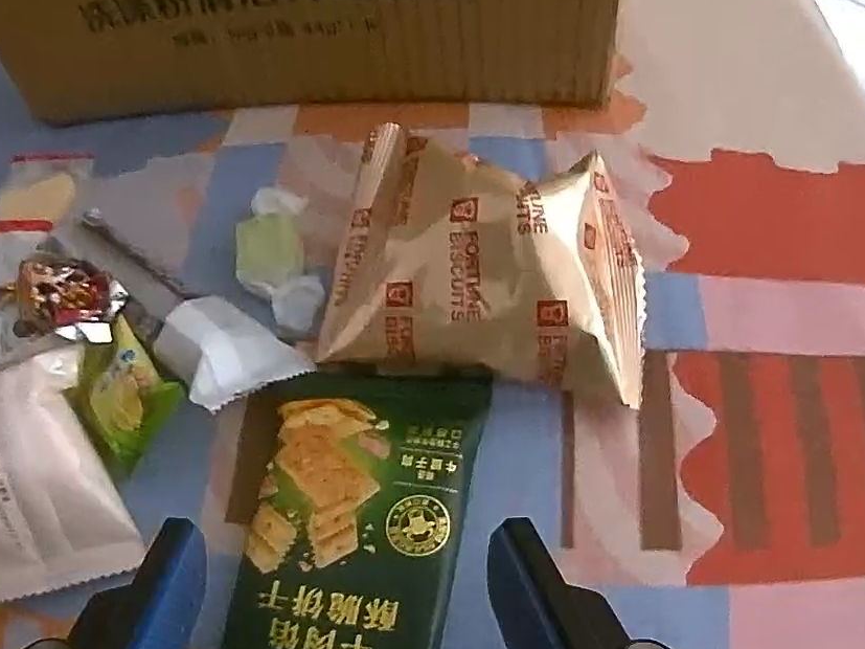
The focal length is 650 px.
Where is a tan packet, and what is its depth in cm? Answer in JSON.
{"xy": [461, 263], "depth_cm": 14.1}
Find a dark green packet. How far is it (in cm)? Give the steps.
Pixel: (345, 569)
Edge pixels: (248, 539), (453, 570)
Apparent span = sqrt((453 - 248)**2 + (570 - 539)**2) = 207 px
Real span ~ 4.5 cm
Depth = focal length * real span / apparent span = 650 * 4.5 / 207 = 14.1 cm
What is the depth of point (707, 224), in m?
0.169
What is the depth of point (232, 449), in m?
0.161
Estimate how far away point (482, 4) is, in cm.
16.8
